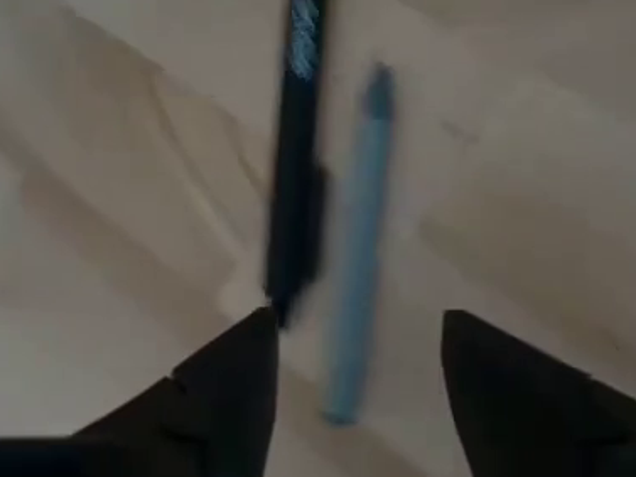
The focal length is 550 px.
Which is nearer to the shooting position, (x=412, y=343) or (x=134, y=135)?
(x=412, y=343)

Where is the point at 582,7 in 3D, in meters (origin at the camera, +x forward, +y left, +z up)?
(0.127, -0.062, 0.054)

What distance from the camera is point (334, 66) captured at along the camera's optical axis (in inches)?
5.79

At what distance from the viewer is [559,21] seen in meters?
0.129

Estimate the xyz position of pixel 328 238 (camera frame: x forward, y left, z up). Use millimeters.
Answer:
(146, -3, 0)

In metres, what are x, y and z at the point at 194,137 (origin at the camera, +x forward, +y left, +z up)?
(0.161, 0.036, 0.030)

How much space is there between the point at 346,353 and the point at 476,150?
62mm

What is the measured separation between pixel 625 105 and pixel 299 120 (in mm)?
78

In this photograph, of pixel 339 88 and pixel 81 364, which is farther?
pixel 81 364

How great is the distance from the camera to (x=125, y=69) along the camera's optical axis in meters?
0.169

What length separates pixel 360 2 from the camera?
14.5 cm

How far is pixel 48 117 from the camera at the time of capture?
0.586ft

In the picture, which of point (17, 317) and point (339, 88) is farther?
point (17, 317)

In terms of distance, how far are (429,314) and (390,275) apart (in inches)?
0.55

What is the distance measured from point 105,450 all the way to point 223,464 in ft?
0.100

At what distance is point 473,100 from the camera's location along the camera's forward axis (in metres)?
0.135

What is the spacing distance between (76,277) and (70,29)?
80 millimetres

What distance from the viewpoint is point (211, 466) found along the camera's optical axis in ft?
0.198

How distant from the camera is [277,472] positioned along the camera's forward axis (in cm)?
15.1

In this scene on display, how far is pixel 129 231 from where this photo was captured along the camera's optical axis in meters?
0.168

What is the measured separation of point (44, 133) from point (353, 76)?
4.14 inches
